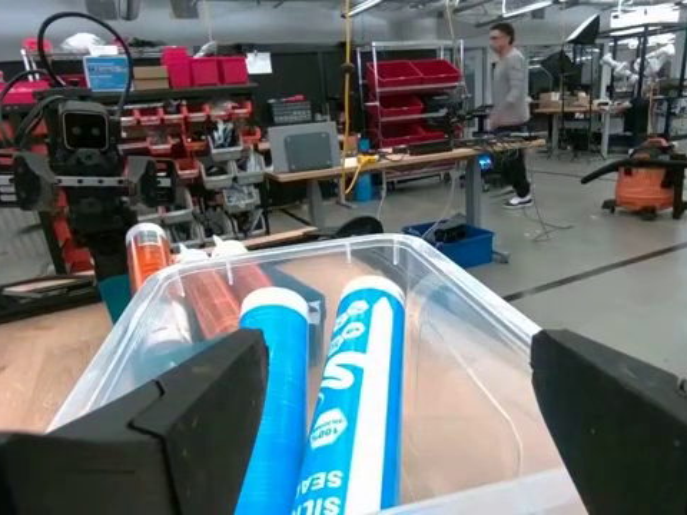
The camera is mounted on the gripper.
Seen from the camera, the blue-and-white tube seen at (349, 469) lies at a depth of 199 millimetres.
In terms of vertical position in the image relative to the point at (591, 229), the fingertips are further down.
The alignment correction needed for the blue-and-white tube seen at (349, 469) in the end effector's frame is 12 millimetres left and 99 millimetres down.
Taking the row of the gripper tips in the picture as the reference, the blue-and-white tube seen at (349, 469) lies below it.
